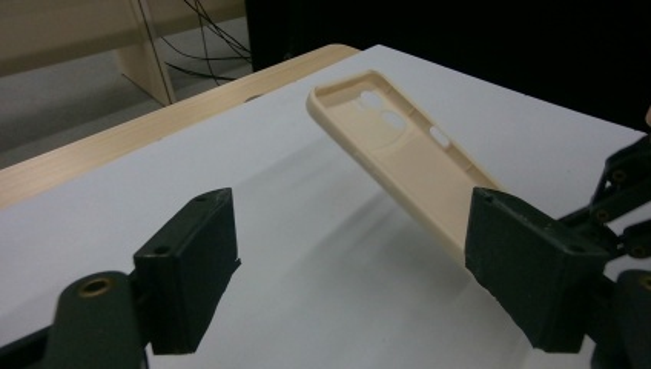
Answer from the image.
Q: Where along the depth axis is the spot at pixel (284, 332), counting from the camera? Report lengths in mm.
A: 214
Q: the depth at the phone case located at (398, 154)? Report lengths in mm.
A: 231
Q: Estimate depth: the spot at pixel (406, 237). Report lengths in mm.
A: 273
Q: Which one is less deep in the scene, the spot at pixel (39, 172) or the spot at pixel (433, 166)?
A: spot at pixel (433, 166)
